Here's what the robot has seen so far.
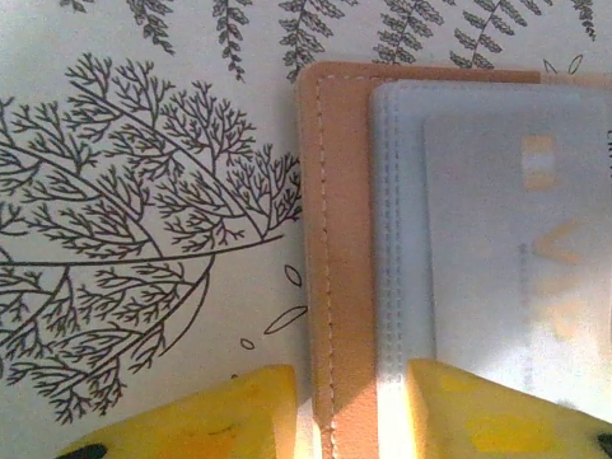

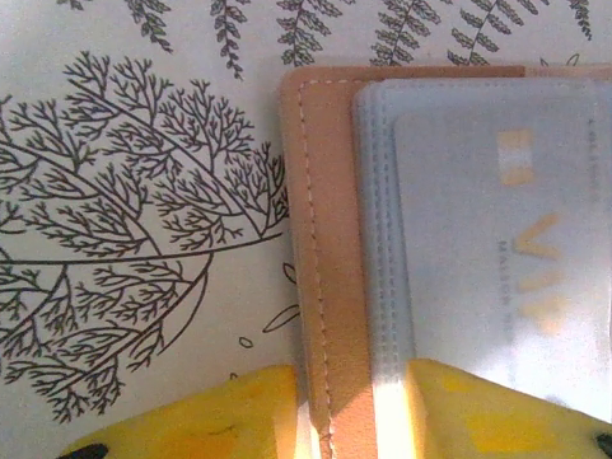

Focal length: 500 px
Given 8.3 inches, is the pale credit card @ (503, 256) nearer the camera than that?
Yes.

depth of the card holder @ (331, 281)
Around 3.7 inches.

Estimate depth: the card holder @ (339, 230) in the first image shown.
Around 3.7 inches.

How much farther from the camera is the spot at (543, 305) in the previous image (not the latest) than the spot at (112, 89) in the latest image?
0.8 inches.

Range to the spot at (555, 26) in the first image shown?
Around 4.5 inches.

